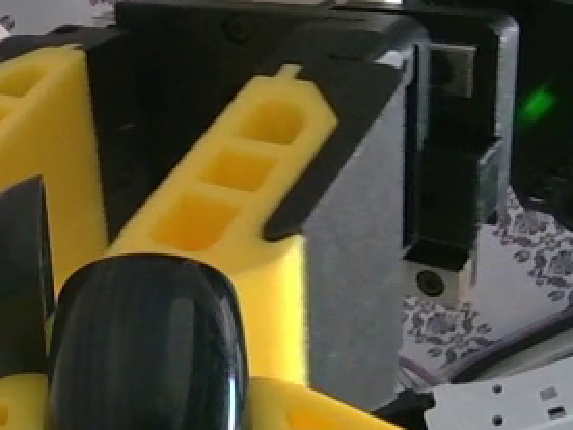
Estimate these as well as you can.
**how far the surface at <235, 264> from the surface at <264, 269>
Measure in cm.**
around 0.4 cm

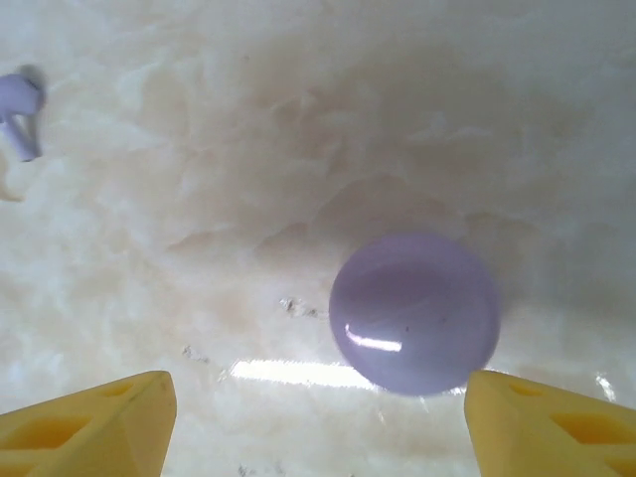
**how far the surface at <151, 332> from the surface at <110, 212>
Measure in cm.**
around 5.2 cm

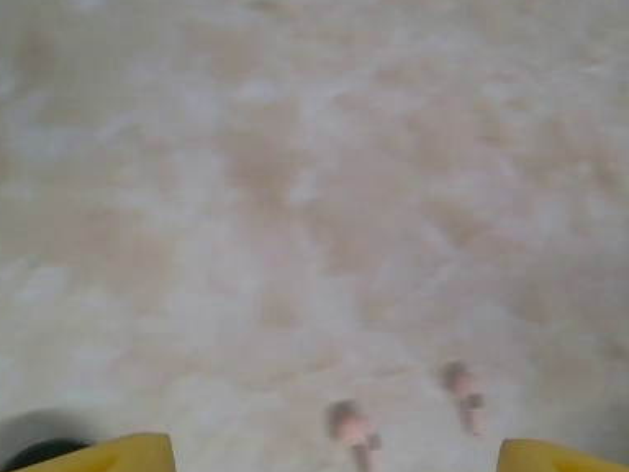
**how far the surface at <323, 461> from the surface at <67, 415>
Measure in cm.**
around 11.5 cm

